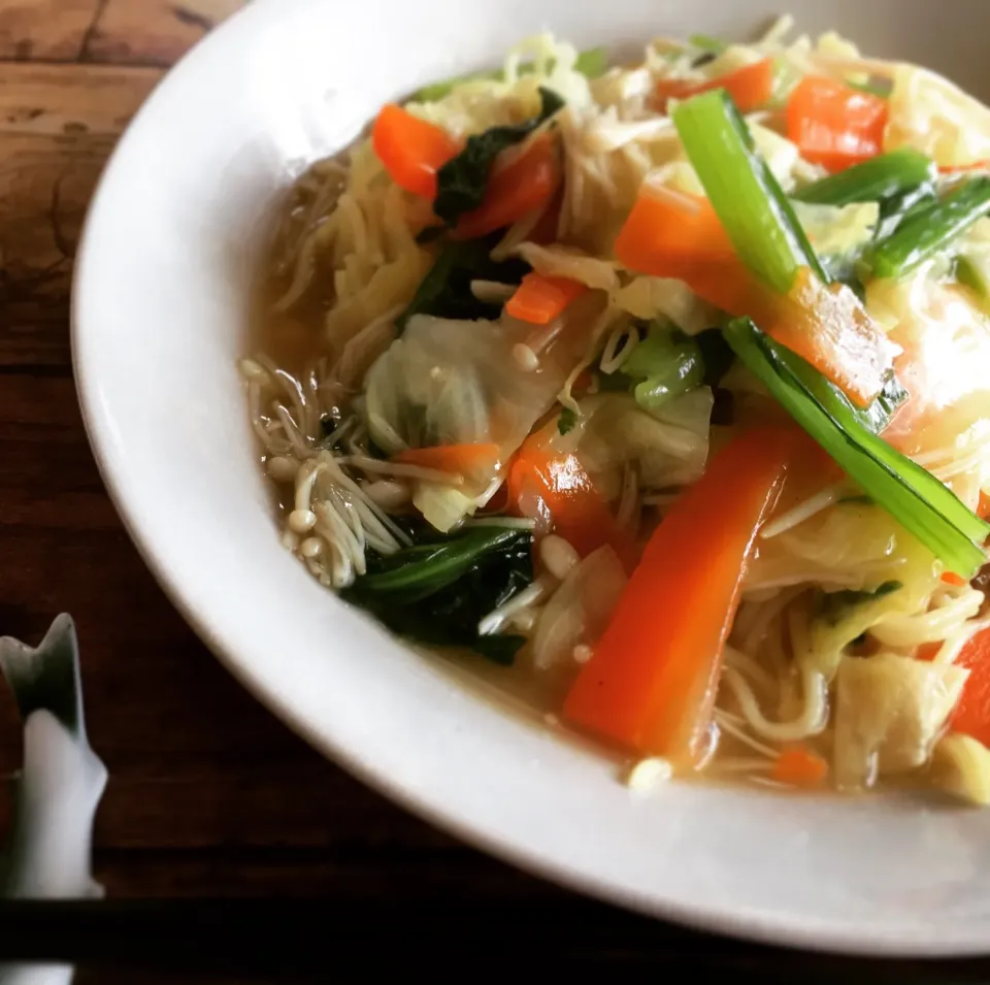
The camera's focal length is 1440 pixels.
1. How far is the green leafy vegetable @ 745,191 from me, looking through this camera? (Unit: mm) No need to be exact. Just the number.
237
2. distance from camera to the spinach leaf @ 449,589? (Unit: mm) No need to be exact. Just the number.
232
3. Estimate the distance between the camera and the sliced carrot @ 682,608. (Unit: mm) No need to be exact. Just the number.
223
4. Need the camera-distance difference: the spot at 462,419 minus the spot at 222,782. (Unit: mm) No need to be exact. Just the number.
33
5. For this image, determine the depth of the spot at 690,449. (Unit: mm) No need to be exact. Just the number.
235
